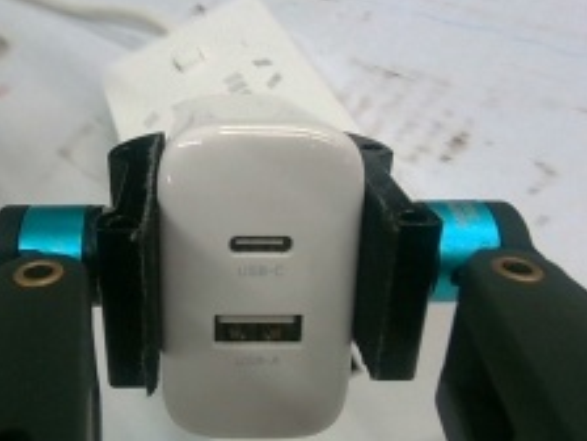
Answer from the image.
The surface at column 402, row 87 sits 26.0 cm from the camera.
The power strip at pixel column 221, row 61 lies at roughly 25.3 cm from the camera.
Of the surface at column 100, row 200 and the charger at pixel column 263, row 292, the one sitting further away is the surface at column 100, row 200.
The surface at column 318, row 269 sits 9.7 cm from the camera.
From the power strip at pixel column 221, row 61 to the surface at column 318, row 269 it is 17.9 cm.
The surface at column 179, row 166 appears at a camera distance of 9.0 cm.
